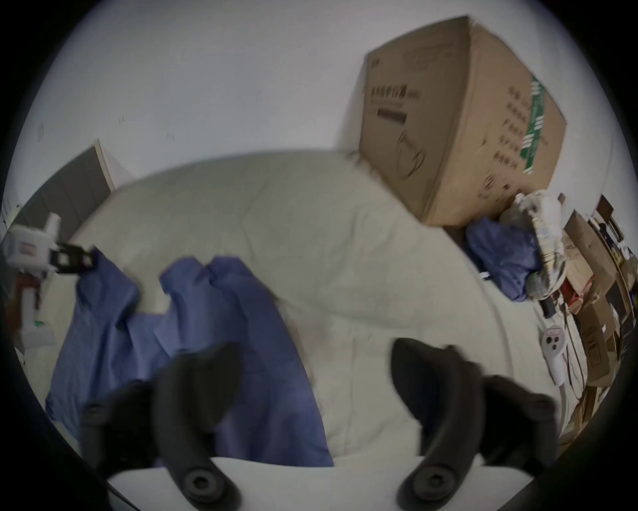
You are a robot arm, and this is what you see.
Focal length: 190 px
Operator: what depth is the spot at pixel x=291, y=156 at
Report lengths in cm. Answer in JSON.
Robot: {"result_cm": 62.6}
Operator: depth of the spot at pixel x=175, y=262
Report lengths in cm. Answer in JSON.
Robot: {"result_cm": 23.9}
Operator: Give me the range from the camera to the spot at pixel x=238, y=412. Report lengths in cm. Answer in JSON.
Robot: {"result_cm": 13.6}
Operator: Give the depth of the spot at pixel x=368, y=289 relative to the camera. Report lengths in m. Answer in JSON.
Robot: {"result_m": 0.254}
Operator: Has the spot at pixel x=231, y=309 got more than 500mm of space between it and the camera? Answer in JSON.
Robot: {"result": false}
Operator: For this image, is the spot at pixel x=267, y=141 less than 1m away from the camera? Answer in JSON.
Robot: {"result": true}
